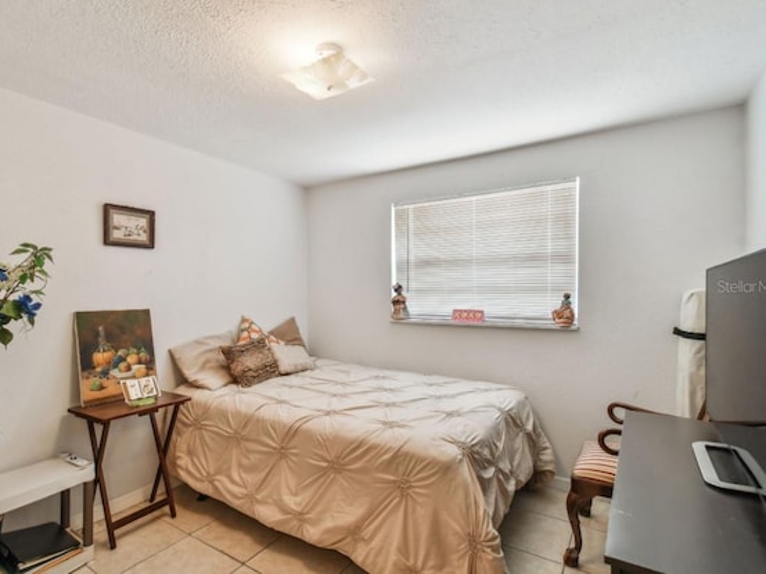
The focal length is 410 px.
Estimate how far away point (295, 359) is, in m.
3.348
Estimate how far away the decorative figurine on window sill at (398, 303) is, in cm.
356.6
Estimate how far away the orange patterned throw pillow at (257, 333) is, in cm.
335.5
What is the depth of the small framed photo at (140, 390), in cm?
243.4
